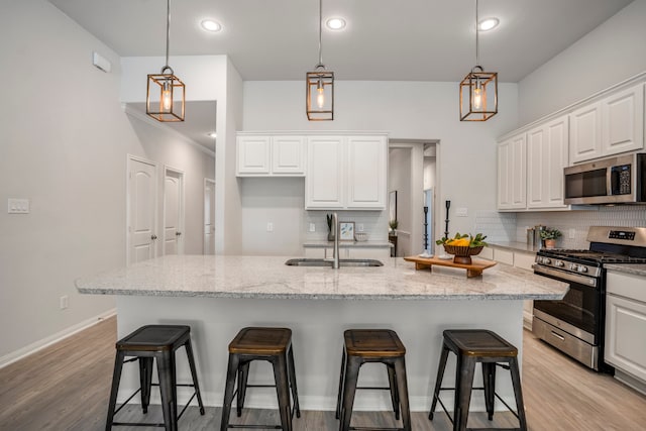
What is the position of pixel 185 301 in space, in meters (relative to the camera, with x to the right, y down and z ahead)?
(-0.86, 0.53, 2.01)

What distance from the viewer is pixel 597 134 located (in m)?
2.87

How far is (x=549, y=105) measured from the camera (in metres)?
3.92

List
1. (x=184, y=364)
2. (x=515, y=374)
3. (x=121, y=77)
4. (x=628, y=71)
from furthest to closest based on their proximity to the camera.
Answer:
1. (x=121, y=77)
2. (x=628, y=71)
3. (x=184, y=364)
4. (x=515, y=374)

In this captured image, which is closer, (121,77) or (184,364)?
(184,364)

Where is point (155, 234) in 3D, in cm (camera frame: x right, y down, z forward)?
(-244, 28, 472)

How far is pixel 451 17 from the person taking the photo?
3094mm

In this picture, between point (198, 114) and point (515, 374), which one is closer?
point (515, 374)

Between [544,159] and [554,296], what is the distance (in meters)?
2.59

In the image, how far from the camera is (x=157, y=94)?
151 inches

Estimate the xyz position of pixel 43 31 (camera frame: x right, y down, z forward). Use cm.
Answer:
(-251, -165, 290)

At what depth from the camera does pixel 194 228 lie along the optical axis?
242 inches

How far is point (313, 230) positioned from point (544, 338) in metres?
2.84

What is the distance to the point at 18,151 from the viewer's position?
8.87ft

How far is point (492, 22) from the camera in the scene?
3152 millimetres

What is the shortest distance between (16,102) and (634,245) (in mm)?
5309

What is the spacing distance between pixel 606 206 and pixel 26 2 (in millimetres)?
5507

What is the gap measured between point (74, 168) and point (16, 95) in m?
0.77

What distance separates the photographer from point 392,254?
7.48 m

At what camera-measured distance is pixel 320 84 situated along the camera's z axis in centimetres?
226

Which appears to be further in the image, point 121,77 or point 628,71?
point 121,77

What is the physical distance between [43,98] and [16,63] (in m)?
0.32

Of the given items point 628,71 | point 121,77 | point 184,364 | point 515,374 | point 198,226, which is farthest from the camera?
point 198,226
